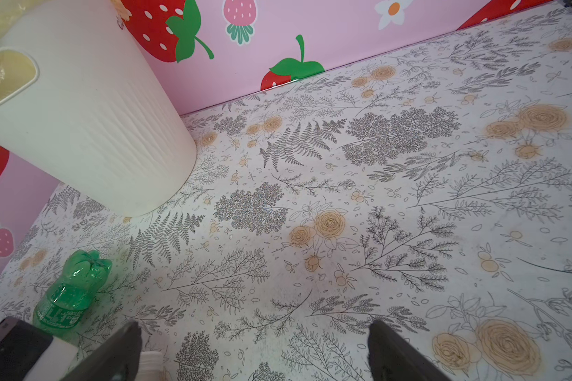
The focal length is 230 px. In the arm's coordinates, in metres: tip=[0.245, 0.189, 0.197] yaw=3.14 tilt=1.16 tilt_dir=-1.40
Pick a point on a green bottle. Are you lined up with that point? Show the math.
Green bottle: pixel (63, 305)
Going straight down, the gripper lands at: (321, 371)
Error right in the picture ~ -0.344 m
Error up in the picture ~ 0.082 m
Picture right, in the arm's axes = (cos(yaw), sin(yaw)) = (cos(3.14), sin(3.14)) = (-1.000, 0.002)
Picture up, in the arm's axes = (-sin(yaw), cos(yaw)) = (-0.002, -1.000)
Move = error right * picture right + error up * picture up = -0.344 * (-1.000, 0.002) + 0.082 * (-0.002, -1.000) = (0.344, -0.083) m
New position = tip + move = (0.245, 0.189) + (0.344, -0.083) = (0.589, 0.106) m
Distance to move = sqrt(0.344**2 + (-0.083)**2) = 0.354 m
Lined up (within 0.02 m)? 0.354 >= 0.02, so no
